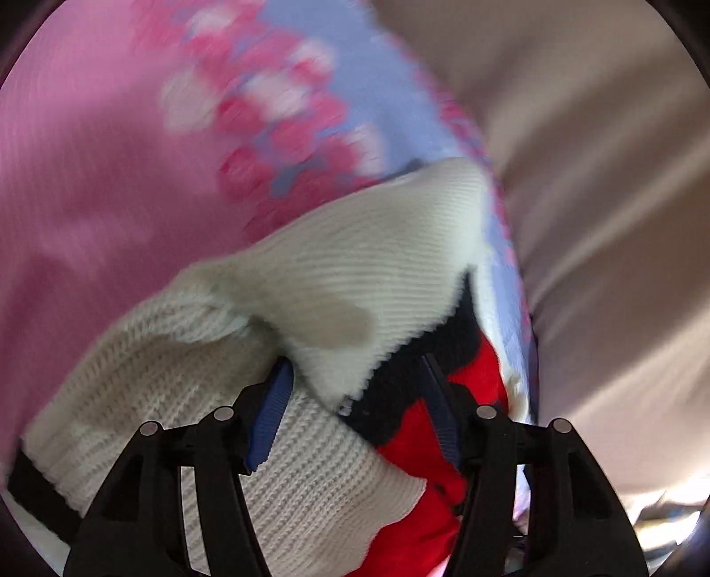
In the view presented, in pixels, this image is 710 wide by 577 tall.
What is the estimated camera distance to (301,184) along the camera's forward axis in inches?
4.38

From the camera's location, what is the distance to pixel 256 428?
2.70 inches

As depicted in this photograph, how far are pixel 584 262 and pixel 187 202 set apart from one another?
447 mm

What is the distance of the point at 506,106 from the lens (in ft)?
0.81

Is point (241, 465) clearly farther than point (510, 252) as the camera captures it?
No

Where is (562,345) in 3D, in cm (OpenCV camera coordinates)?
(37.4, 9.7, 37.0)

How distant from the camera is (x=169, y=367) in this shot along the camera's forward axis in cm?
7.5

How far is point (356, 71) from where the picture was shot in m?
0.14

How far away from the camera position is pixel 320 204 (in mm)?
118

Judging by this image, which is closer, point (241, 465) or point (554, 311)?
point (241, 465)

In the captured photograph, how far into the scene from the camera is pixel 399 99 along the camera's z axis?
16.6cm

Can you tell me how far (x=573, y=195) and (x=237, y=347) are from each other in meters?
0.40

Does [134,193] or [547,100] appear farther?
[547,100]

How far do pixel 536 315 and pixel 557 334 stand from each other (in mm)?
54

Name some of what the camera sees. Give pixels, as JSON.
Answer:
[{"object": "sweater", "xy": [363, 284]}]

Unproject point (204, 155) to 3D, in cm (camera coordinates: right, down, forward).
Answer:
(-5.5, -5.1, 8.2)

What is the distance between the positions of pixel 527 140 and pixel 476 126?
0.243 ft

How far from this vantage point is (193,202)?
0.08 meters
